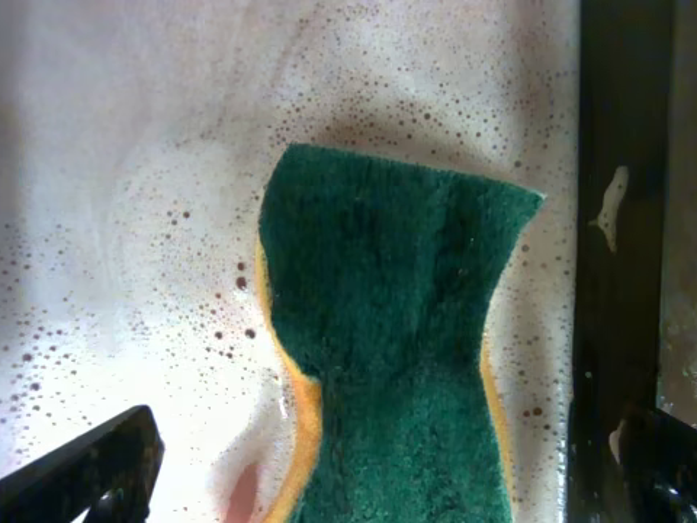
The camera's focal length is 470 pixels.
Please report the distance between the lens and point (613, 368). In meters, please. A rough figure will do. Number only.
0.13

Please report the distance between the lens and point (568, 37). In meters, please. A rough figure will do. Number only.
0.13

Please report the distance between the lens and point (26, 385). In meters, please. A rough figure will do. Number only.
0.14

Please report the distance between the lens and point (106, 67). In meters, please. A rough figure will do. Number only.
0.14

